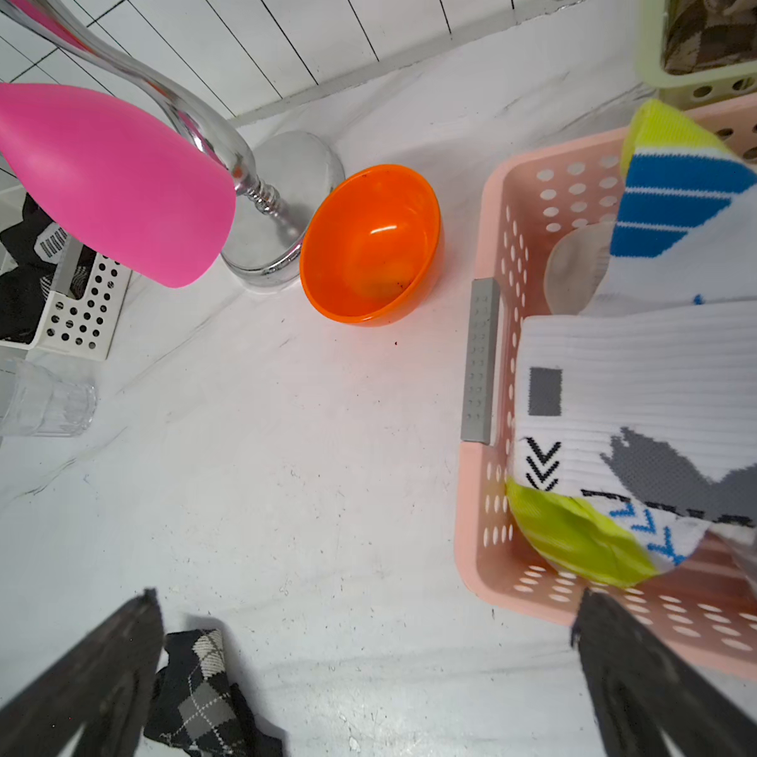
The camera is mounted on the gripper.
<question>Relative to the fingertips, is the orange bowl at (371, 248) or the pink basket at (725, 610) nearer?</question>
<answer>I'd say the pink basket.</answer>
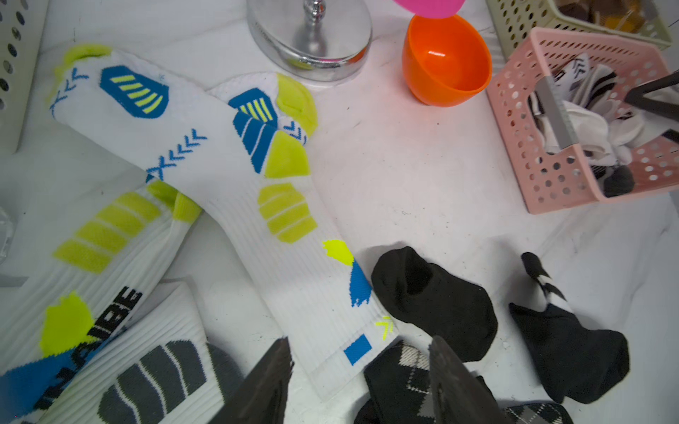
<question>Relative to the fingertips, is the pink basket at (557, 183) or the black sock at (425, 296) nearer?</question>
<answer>I'd say the black sock.</answer>
